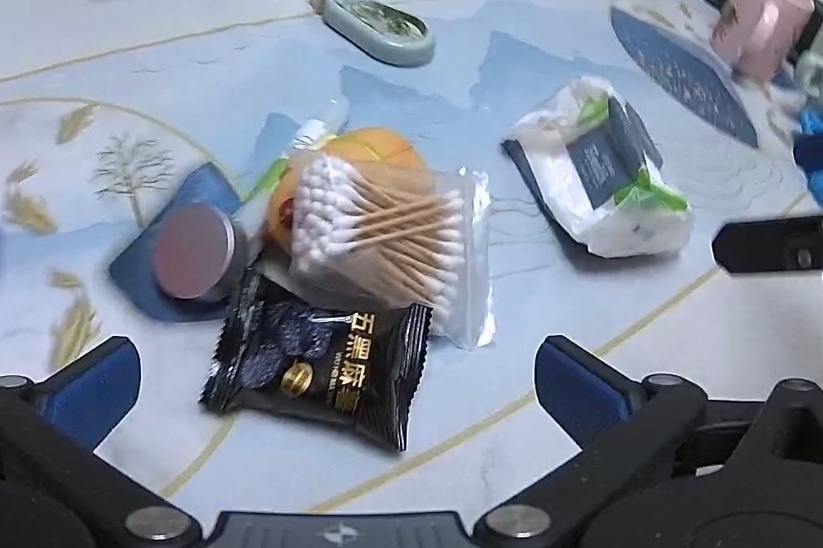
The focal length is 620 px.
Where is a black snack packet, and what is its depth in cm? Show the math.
Pixel: (320, 366)
Edges: (221, 331), (420, 377)
Apparent span = sqrt((420 - 221)**2 + (377 - 331)**2) = 204 px
Actual span ~ 7.7 cm
Distance from the camera = focal length * actual span / apparent span = 620 * 7.7 / 204 = 23.4 cm
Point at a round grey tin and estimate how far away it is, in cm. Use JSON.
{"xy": [193, 251], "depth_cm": 24.3}
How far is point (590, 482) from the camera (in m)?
0.066
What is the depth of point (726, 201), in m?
0.353
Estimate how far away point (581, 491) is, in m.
0.064
